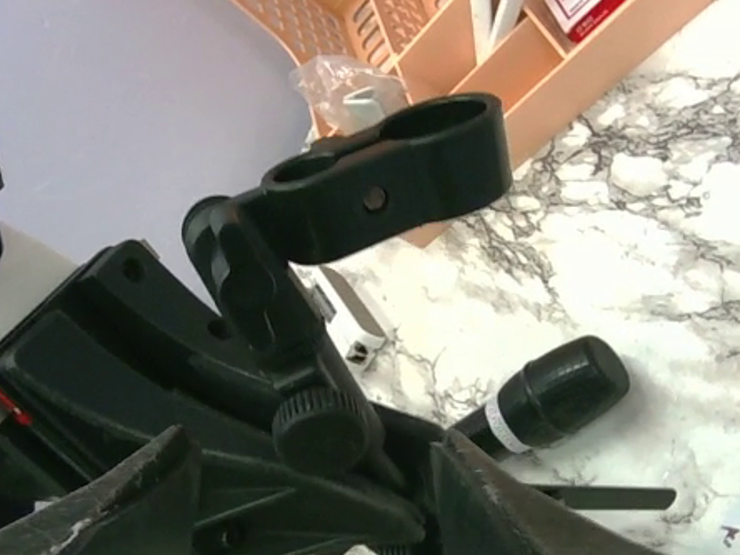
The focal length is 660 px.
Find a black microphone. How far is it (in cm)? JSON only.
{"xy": [565, 389], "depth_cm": 33.2}
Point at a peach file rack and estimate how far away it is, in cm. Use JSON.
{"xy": [395, 14], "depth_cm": 49.1}
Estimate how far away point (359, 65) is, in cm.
37.6
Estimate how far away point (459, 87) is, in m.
0.415
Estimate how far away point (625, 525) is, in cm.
33.3
